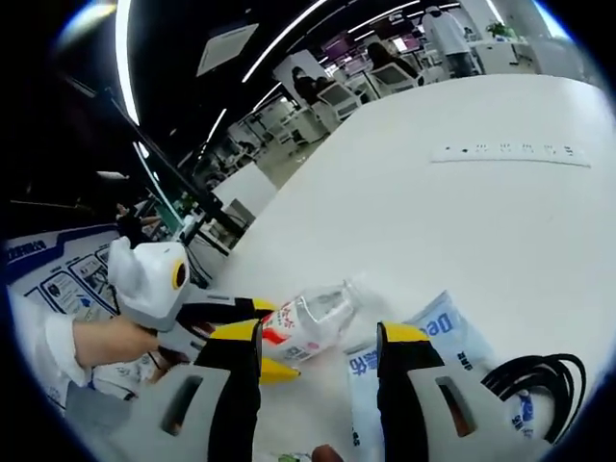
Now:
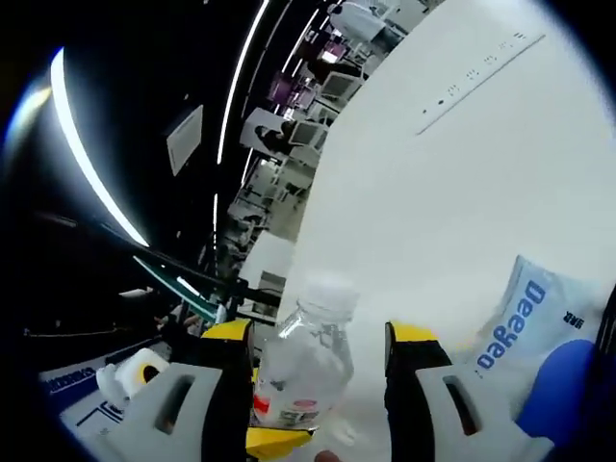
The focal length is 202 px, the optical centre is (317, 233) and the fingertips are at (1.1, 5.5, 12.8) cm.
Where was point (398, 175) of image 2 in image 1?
[394, 185]
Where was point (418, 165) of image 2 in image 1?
[415, 187]
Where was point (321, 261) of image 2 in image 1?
[295, 218]
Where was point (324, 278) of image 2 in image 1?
[290, 231]
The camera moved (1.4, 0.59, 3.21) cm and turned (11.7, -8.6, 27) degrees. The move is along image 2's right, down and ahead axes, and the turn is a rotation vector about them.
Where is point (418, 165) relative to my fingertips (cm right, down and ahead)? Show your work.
Same point in image 1: (415, 187)
Lens distortion: large, but it has little effect on this depth
Without the rotation = (415, 187) rotated by (-11.7, 8.6, -27) degrees = (424, 178)
Disparity in y = 178 − 165 = 13 px
Pixels from centre = 178 − 233 = -55 px
Depth = (focal length × move down − pixels from centre × move ahead) / disparity = (202 × 0.59 − (-55) × 3.21) / 13 = (119.18 − (-176.55)) / 13 = 295.73 / 13 = 22.7 cm
Right of the camera ≈ 13.0 cm
Down from the camera ≈ -8.9 cm
Offset = (right, down, depth) − fingertips = (13.0, -8.9, 22.7) − (1.1, 5.5, 12.8) = (11.9, -14.4, 9.9) cm
Between the fingers? no
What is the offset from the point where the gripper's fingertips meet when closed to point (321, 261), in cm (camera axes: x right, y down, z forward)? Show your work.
Same point in image 1: (295, 218)
Lens distortion: small
Without the rotation = (295, 218) rotated by (-11.7, 8.6, -27) degrees = (330, 263)
Disparity in x = 330 − 321 = 9 px, too small to triangulate
Estimated depth ≈ 38.8 cm
Right of the camera ≈ 0.9 cm
Down from the camera ≈ 5.3 cm
Offset = (right, down, depth) − fingertips = (0.9, 5.3, 38.8) − (1.1, 5.5, 12.8) = (-0.2, -0.2, 26.0) cm
Between the fingers? no
